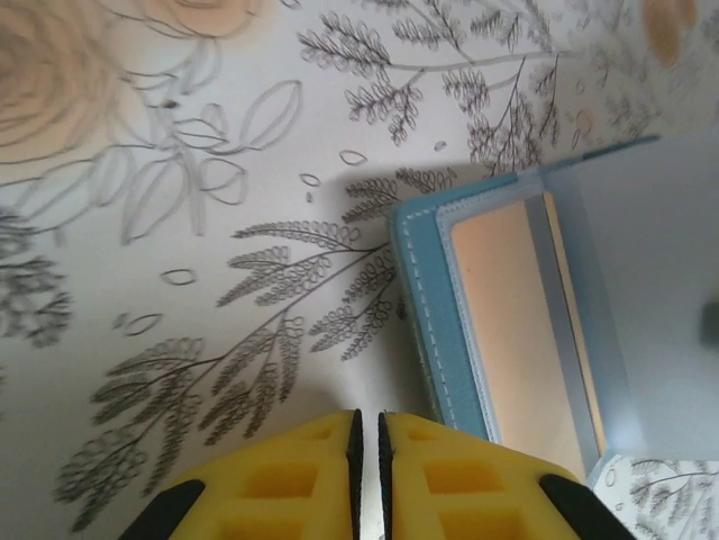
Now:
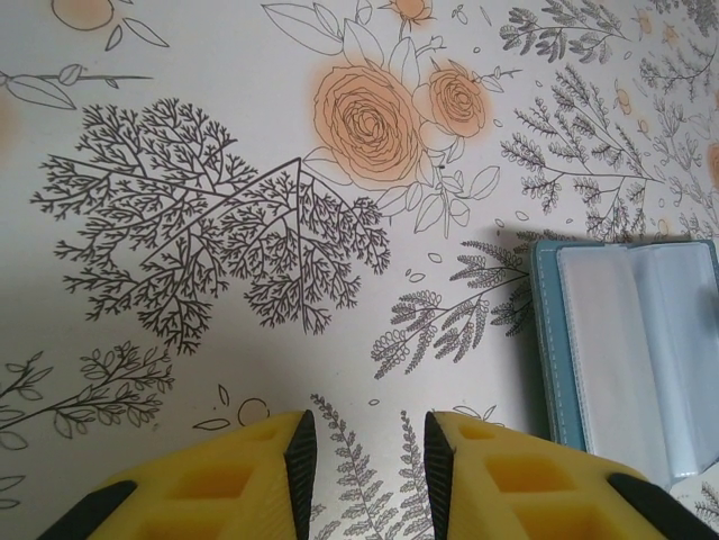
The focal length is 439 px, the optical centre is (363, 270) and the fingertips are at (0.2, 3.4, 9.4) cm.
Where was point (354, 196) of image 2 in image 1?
out of view
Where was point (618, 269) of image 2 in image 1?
[533, 208]
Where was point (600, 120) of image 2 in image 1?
out of view
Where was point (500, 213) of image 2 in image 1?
[310, 162]
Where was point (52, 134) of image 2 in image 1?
out of view
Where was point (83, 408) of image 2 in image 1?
out of view
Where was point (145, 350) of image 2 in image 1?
out of view
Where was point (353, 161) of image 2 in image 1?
out of view
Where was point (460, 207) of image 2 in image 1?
[222, 171]
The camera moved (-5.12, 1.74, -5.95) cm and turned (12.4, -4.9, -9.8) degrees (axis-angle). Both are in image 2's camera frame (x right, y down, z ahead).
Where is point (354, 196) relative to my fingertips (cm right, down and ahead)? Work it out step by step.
Same point in image 1: out of view, so can't triangulate
Depth ≈ 12.9 cm
Right of the camera = (x - centre x) × depth / focal length = (354 - 363) × 12.9 / 439 = -0.3 cm
Down from the camera = (y - centre y) × depth / focal length = (196 - 270) × 12.9 / 439 = -2.2 cm
From the fingertips = (right, down, depth) - fingertips = (-0.3, -2.2, 12.9) - (0.2, 3.4, 9.4) = (-0.5, -5.6, 3.5) cm
Between the fingers? no
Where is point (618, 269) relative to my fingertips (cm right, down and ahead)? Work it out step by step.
Same point in image 1: (533, 208)
Lens distortion: small
With the camera's turn undone = (533, 208) rotated by (-12.4, 4.9, 9.8) degrees = (578, 337)
Shift in y = 337 - 269 = 68 px
Pixels from centre = 337 - 270 = 67 px
Depth = (focal length × move down - pixels from centre × move ahead) / shift = (439 × 1.74 - 67 × (-5.95)) / 68 = (763.86 - (-398.65)) / 68 = 1162.51 / 68 = 17.1 cm
Right of the camera = (x - centre x) × depth / focal length = (618 - 363) × 17.1 / 439 = 9.9 cm
Down from the camera = (y - centre y) × depth / focal length = (269 - 270) × 17.1 / 439 = 0.0 cm
From the fingertips = (right, down, depth) - fingertips = (9.9, 0.0, 17.1) - (0.2, 3.4, 9.4) = (9.7, -3.4, 7.7) cm
Between the fingers? no
